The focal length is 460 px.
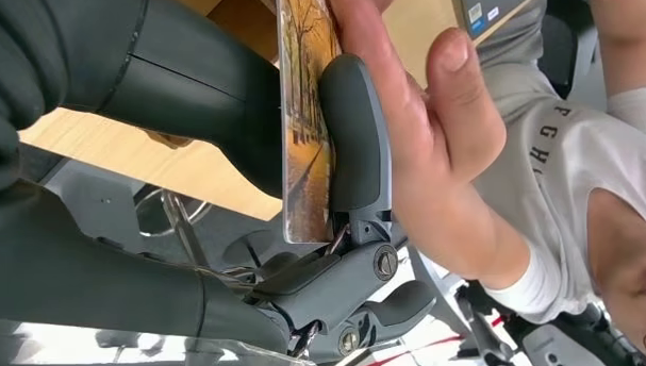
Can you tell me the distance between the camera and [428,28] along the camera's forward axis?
53.9cm

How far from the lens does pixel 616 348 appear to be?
1.574 m

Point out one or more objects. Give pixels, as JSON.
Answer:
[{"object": "picture card", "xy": [307, 82]}]

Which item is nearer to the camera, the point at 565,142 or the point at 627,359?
the point at 565,142

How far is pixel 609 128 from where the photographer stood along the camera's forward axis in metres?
0.675

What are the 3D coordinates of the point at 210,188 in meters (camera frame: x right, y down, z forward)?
(-0.135, 0.007, 0.556)

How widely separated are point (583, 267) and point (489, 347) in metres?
1.462

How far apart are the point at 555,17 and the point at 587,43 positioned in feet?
0.331

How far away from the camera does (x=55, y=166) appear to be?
58.03 inches

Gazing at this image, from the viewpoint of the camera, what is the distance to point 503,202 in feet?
2.373

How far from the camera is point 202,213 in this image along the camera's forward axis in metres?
1.973

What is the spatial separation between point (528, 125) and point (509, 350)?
4.941 feet

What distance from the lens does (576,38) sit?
0.920 metres

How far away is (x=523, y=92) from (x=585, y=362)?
1294mm

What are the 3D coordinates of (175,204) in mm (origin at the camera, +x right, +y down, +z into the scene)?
(-587, 87, 1850)

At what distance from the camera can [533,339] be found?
174.8 cm
